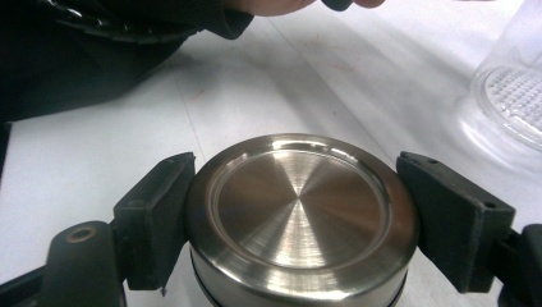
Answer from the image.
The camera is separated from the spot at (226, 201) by 8.3 cm.
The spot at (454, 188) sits 7.1 cm from the camera.
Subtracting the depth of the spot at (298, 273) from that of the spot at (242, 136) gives 10.0 cm.
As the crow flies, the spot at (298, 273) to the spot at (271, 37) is 20.2 cm.
